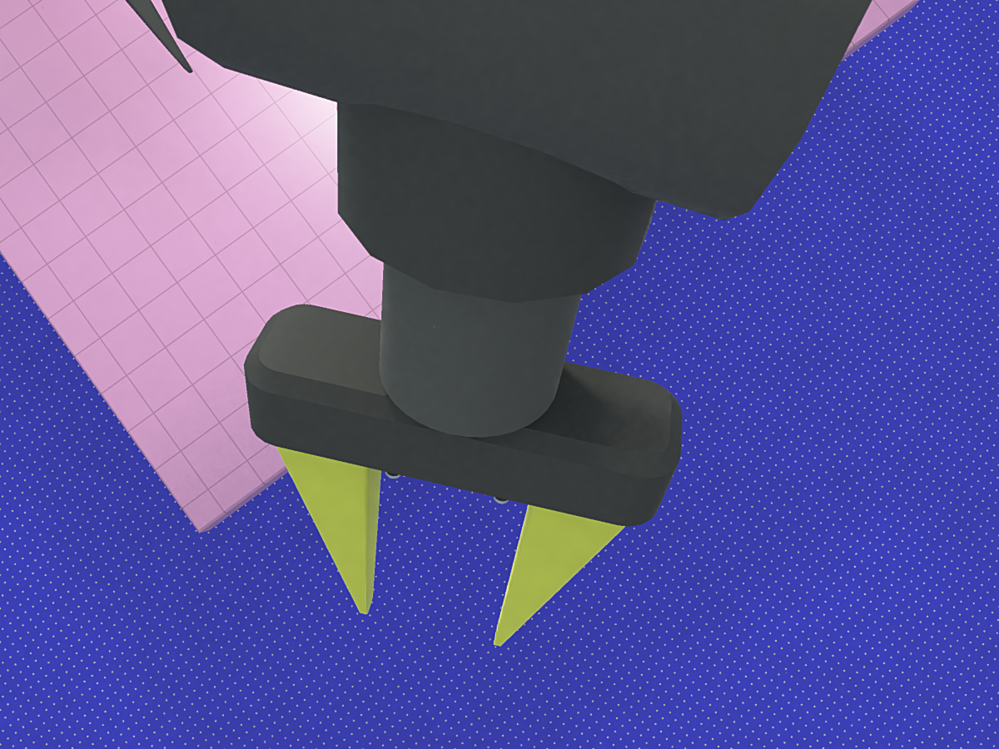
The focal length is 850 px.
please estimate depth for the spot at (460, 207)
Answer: ~0.163 metres.
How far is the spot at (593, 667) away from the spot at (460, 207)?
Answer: ~1.283 metres.
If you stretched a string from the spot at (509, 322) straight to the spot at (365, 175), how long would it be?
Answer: ~0.049 metres.
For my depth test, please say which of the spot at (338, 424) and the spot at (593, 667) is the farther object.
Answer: The spot at (593, 667).
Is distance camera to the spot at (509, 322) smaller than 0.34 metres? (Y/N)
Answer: Y.
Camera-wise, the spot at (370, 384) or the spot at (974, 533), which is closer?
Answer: The spot at (370, 384).
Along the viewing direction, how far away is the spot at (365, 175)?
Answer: ~0.172 metres.
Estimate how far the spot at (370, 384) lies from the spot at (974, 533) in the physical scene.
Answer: ~1.397 metres.
